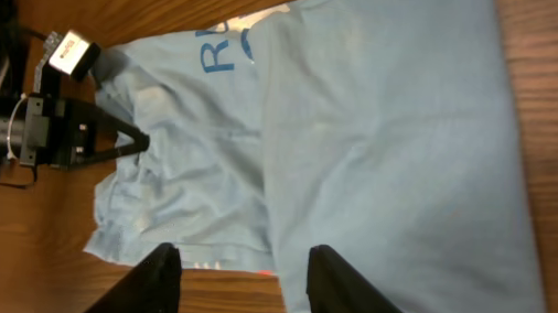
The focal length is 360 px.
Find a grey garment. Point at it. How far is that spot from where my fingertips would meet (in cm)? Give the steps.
Where the fingertips would meet: at (242, 263), depth: about 9.5 cm
Grey garment: at (394, 172), depth: about 24.5 cm
Forward = object depth - fingertip depth = 24.5 - 9.5 = 15.0 cm
Right of the fingertips: about 10.4 cm
Down from the fingertips: about -0.7 cm
Straight-line distance = sqrt(forward^2 + right^2 + down^2) = sqrt(15.0^2 + 10.4^2 + (-0.7)^2) = 18.3 cm
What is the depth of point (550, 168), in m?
0.200
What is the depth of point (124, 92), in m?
0.382
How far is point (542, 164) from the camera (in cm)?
20.2
